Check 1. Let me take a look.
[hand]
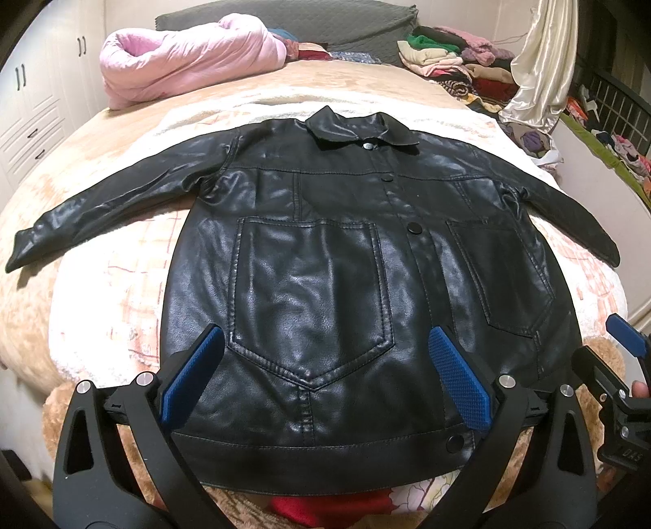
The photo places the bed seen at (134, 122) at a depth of 0.534 metres.
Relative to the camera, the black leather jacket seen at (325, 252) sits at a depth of 0.219 metres.
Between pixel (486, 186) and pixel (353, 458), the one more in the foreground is pixel (353, 458).
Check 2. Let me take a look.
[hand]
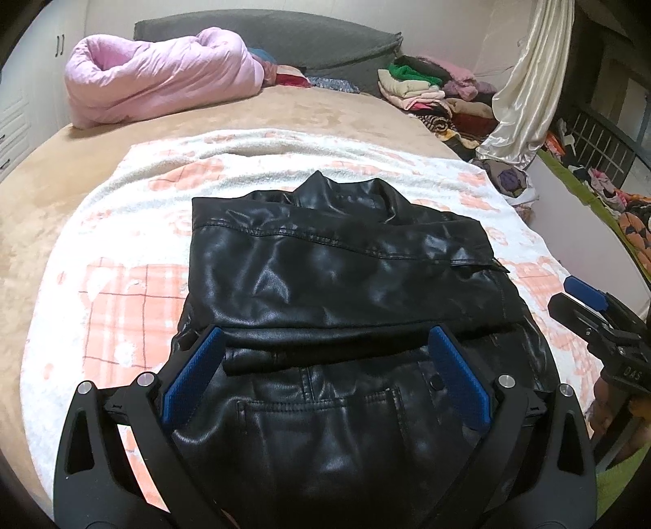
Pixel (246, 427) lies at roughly 0.145 metres from the camera.
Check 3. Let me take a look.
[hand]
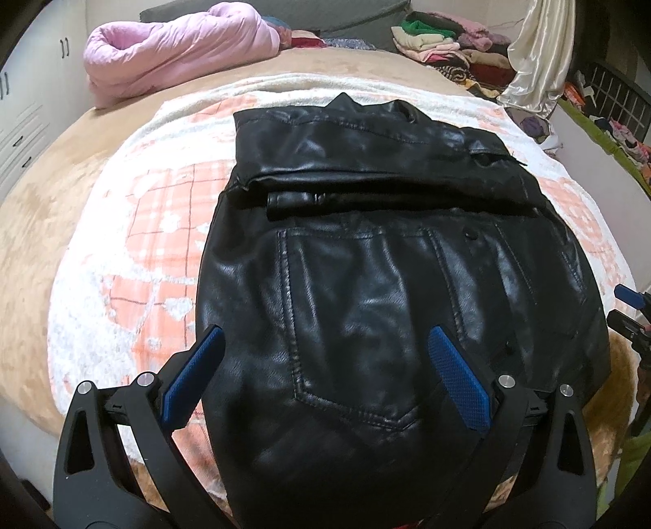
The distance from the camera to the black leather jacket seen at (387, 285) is 0.174 metres.
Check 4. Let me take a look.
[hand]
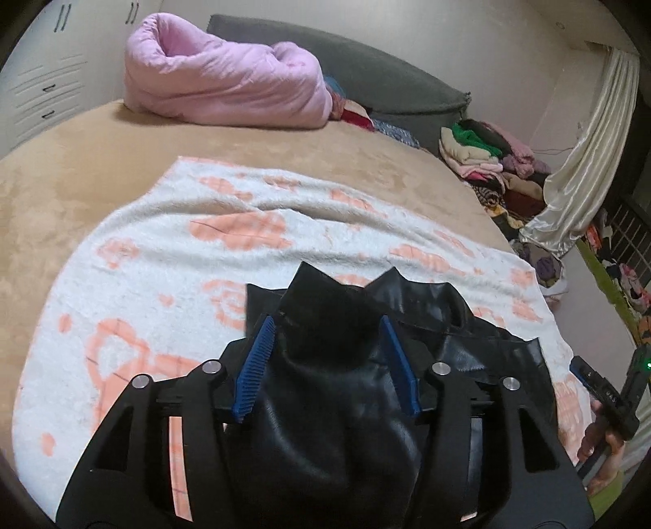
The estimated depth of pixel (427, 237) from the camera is 0.521 metres.
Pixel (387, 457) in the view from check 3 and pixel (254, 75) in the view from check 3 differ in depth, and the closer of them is pixel (387, 457) in the view from check 3.
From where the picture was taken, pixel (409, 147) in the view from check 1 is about 0.392 metres away.
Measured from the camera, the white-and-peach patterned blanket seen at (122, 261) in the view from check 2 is 0.230 metres away.
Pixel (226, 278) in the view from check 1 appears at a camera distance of 0.198 metres.
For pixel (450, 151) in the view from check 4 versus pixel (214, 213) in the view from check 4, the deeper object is pixel (450, 151) in the view from check 4.
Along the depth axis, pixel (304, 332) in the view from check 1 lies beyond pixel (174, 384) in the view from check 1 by 0.116 metres.
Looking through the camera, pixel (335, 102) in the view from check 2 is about 1.069 metres away.
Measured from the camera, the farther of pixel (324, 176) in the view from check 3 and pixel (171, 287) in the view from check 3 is pixel (324, 176) in the view from check 3.
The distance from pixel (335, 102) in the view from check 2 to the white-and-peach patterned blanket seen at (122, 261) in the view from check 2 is 1.184 metres.
